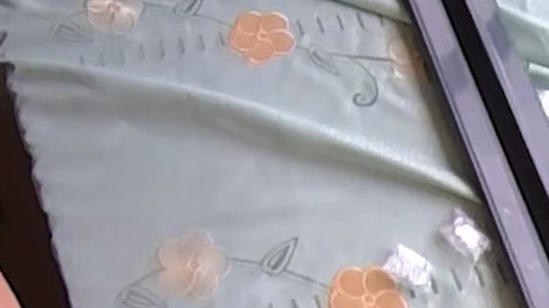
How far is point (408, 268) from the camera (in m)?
0.613
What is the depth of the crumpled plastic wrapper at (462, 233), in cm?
62.7
